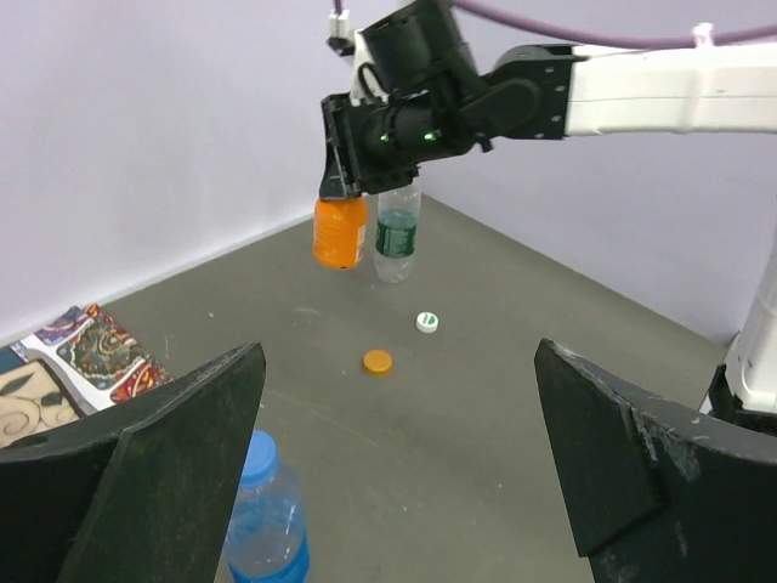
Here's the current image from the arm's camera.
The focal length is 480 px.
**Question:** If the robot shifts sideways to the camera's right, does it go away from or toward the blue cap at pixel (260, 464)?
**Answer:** away from

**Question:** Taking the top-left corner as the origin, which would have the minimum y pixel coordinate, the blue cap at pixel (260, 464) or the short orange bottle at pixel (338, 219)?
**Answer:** the short orange bottle

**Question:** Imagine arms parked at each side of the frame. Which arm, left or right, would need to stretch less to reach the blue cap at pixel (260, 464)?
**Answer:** left

